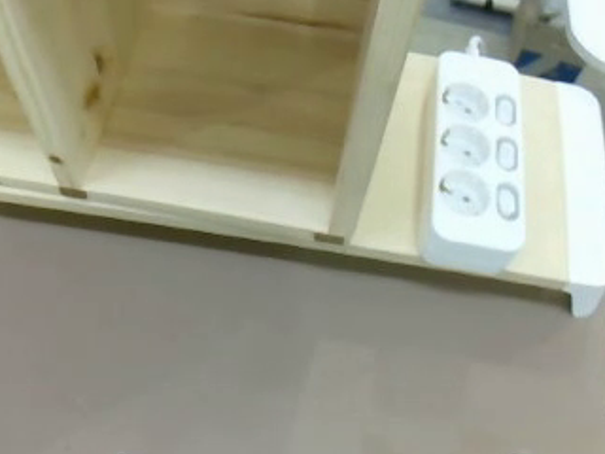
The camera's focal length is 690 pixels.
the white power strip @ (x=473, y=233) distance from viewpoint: 45.6 centimetres
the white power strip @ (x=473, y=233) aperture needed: 7.2 centimetres
